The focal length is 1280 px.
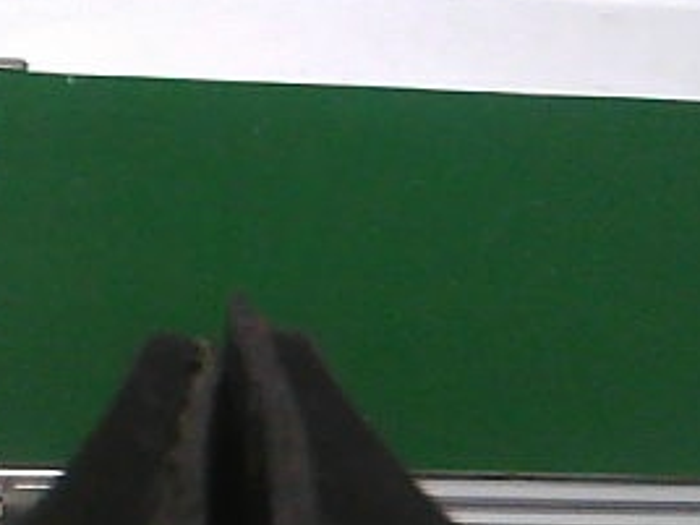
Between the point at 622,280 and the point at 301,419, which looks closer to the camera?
the point at 301,419

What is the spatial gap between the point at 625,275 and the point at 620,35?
0.232 meters

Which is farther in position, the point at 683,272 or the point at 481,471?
the point at 683,272

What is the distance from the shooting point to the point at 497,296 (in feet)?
1.261

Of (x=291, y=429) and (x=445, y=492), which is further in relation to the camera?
(x=445, y=492)

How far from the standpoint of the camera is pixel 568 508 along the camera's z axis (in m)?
0.353

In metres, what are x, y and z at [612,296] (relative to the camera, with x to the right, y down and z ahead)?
(0.077, 0.009, 0.393)

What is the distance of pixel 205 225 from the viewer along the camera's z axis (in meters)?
0.382

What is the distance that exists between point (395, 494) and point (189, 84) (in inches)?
13.69

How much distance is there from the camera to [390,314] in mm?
373

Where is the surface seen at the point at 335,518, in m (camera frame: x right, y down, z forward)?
(-0.001, 0.016, 0.083)

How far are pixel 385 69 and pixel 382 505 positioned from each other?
18.92 inches

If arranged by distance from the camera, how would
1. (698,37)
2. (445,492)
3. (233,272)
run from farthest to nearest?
(698,37)
(233,272)
(445,492)

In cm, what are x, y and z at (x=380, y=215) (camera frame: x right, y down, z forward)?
(0.9, -1.4, 39.8)

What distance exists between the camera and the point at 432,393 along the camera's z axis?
35.8cm

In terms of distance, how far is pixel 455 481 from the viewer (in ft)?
1.122

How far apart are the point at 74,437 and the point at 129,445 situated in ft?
0.803

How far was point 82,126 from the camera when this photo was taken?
400mm

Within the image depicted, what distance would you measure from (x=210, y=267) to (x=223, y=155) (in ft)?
0.153

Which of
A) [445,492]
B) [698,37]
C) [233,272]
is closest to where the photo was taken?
[445,492]

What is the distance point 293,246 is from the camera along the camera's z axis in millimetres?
383

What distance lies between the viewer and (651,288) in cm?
39.8

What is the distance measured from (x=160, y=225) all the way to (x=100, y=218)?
1.8cm
